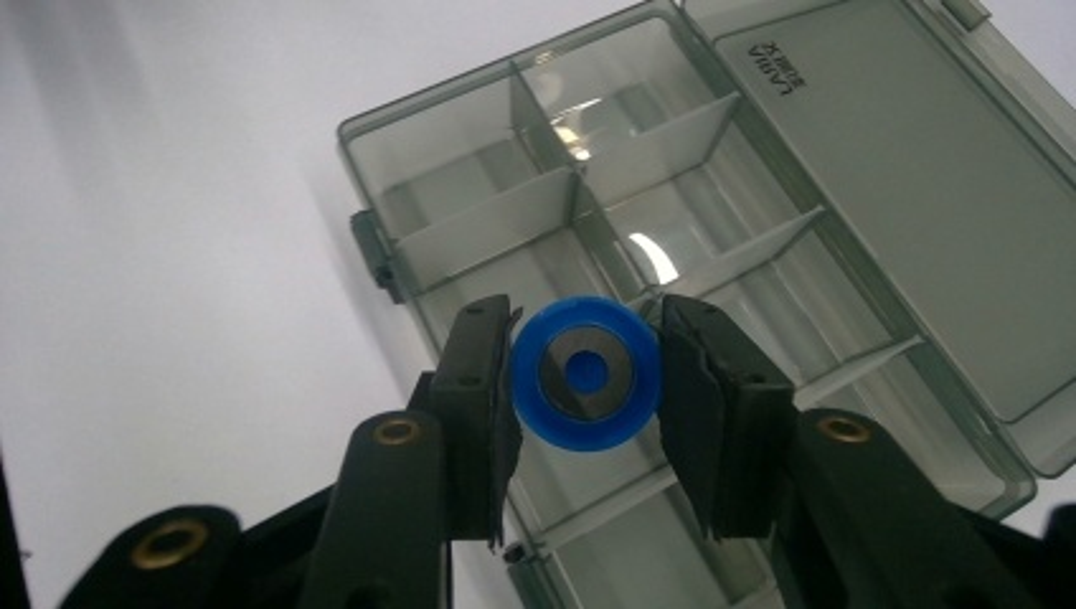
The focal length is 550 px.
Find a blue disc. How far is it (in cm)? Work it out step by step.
Position in the image: (587, 313)
Opposite edges: (584, 298), (584, 450)
Size in the image = 450 - 298 = 152 px
Actual size: about 2.5 cm
Depth = focal length * actual size / size in the image = 550 * 2.5 / 152 = 9.0 cm
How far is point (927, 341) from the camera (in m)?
0.16
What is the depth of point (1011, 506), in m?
0.15
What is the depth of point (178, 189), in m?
0.22
